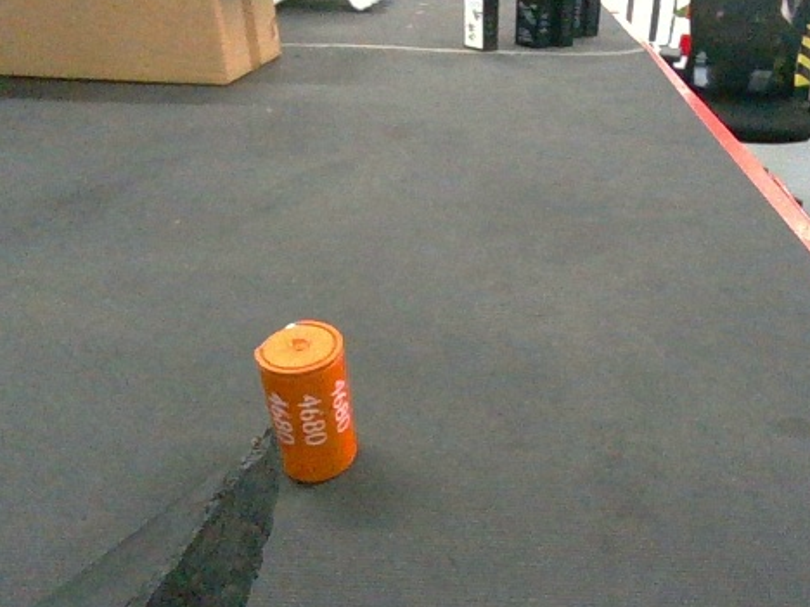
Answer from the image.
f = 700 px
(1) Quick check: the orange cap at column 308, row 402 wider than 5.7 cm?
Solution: no
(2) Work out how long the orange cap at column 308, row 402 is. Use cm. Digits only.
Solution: 8.9
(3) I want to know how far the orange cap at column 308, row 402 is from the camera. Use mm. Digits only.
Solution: 355
